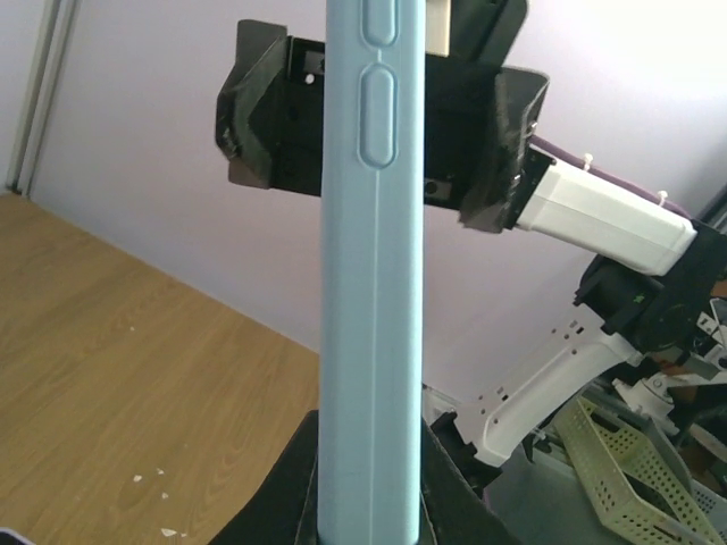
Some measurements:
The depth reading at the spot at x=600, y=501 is 767 millimeters.
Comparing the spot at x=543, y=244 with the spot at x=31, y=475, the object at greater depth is the spot at x=543, y=244.
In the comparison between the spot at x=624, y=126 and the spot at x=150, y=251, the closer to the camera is the spot at x=624, y=126.
